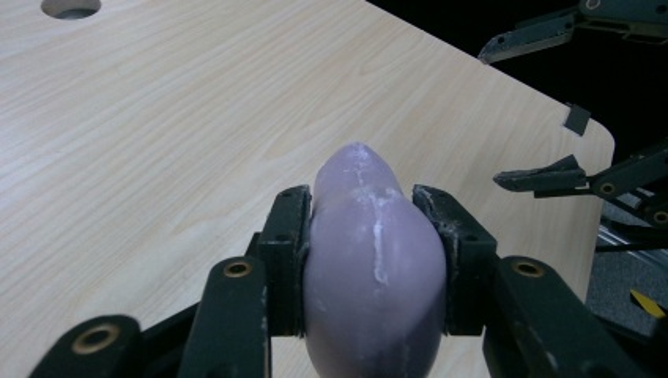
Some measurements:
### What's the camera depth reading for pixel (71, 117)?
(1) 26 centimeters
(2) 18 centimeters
(1) 26 centimeters

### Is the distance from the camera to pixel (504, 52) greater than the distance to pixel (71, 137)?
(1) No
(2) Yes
(1) No

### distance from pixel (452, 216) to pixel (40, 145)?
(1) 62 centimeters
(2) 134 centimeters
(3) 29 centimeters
(3) 29 centimeters

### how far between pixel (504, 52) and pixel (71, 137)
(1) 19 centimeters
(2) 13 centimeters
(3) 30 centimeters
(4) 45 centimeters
(3) 30 centimeters

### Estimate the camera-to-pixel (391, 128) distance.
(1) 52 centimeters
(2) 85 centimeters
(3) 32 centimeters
(3) 32 centimeters

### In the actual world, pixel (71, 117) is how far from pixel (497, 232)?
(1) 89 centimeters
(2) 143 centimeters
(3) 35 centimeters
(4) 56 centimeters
(3) 35 centimeters

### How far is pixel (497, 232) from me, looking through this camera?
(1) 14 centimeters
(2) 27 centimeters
(2) 27 centimeters

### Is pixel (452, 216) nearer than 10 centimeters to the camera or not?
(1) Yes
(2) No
(1) Yes

